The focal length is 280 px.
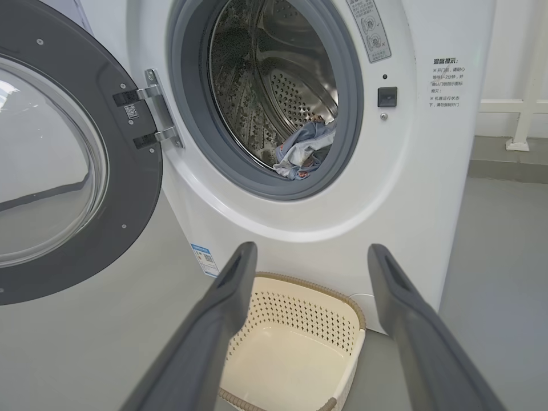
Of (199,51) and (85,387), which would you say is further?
(85,387)

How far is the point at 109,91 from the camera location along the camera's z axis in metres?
0.45

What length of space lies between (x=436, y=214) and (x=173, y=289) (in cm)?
67.8

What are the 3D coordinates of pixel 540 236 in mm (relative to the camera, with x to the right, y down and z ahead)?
(686, 80, 638)

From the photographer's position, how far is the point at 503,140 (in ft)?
2.90

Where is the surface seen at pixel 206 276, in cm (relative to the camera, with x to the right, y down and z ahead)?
(-18.0, 19.3, 78.0)

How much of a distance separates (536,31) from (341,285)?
0.93 m

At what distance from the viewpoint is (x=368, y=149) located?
0.35 meters

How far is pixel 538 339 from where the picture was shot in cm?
44.0

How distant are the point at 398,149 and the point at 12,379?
2.926ft

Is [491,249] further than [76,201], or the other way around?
[491,249]

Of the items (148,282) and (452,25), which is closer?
(452,25)

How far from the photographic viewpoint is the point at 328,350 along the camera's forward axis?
0.53 m

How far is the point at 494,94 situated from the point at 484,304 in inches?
27.83

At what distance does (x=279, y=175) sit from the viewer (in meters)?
0.53

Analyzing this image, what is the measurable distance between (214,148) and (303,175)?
0.17m

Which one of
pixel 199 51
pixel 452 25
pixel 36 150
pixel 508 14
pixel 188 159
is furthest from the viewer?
pixel 508 14

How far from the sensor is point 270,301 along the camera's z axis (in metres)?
0.58

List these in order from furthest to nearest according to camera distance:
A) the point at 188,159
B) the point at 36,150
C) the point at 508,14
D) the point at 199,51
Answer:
1. the point at 508,14
2. the point at 188,159
3. the point at 199,51
4. the point at 36,150

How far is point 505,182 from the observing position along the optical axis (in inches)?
33.12

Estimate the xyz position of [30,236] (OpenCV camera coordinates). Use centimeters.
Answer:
(-36.6, 4.6, 44.5)

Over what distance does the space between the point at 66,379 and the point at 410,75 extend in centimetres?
82.1

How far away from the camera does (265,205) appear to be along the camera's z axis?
20.38 inches
